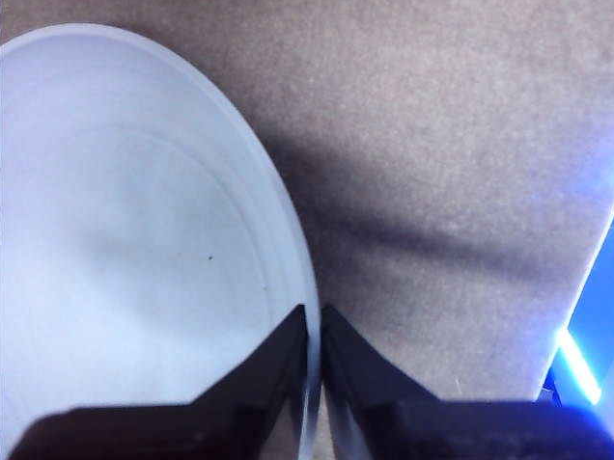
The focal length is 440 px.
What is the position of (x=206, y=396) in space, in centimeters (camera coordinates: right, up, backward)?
(-1.9, -3.1, -8.2)

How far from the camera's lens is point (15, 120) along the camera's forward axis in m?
0.168

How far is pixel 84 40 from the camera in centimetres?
14.6

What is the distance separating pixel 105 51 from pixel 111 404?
13.6 cm

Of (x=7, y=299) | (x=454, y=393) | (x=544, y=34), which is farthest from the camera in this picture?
(x=7, y=299)

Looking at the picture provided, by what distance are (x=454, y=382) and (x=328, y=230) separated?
2.81 inches

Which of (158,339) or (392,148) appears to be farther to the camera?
(158,339)

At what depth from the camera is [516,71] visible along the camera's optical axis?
0.457ft

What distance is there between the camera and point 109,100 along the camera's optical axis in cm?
15.8

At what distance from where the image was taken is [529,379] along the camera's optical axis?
0.152 meters

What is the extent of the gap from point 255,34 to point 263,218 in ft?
0.222

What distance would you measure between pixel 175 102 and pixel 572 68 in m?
0.127

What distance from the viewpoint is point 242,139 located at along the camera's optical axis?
0.139 metres

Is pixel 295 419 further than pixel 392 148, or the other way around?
pixel 392 148

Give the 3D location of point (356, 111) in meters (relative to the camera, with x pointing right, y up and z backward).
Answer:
(0.017, 0.042, -0.153)

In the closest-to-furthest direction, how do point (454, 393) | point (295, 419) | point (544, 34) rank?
1. point (295, 419)
2. point (544, 34)
3. point (454, 393)

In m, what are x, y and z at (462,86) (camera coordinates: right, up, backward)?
(0.051, 0.047, -0.144)

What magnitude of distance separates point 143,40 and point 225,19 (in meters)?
0.033

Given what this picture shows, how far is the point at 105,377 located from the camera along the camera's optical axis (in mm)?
183

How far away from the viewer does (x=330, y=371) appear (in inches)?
4.05

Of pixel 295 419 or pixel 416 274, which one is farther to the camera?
pixel 416 274

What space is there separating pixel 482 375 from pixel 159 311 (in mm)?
123

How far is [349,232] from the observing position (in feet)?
0.523
